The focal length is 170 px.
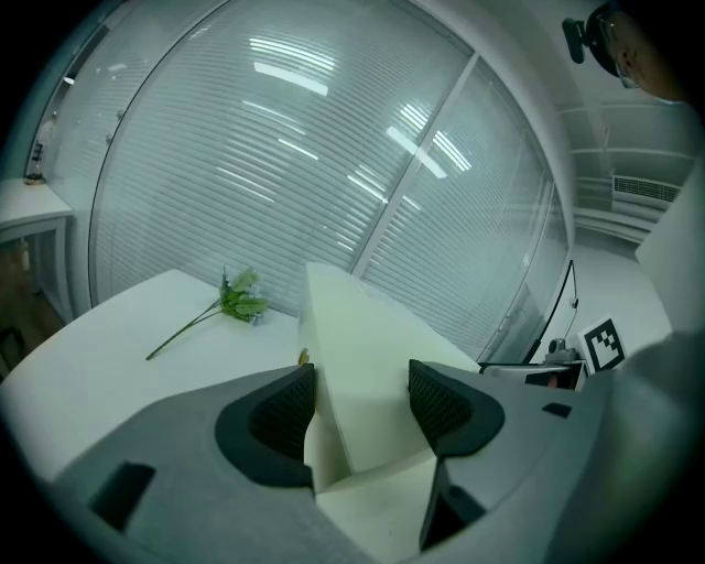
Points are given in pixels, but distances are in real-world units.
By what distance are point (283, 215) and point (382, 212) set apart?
0.960ft

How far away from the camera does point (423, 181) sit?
1.621 feet

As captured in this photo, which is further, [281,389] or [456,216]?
[456,216]

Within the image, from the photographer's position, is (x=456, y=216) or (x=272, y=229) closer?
(x=272, y=229)

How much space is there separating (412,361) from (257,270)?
0.485m

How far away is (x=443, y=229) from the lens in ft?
1.878

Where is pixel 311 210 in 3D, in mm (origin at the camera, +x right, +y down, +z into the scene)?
(-122, -199, 441)

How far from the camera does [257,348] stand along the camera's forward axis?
0.303 meters

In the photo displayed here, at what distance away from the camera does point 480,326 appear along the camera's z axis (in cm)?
85.3

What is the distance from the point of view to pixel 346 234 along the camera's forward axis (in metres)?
0.488

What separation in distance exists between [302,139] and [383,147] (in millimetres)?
243

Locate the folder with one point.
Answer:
[353,351]

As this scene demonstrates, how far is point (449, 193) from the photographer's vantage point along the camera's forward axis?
533 mm

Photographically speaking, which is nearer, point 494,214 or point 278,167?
point 278,167

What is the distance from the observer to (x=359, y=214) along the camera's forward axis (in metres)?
0.479

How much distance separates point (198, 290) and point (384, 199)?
0.590 m

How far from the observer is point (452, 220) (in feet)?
1.877

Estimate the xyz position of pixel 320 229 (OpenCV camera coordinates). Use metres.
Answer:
(-0.099, -0.150, 0.464)
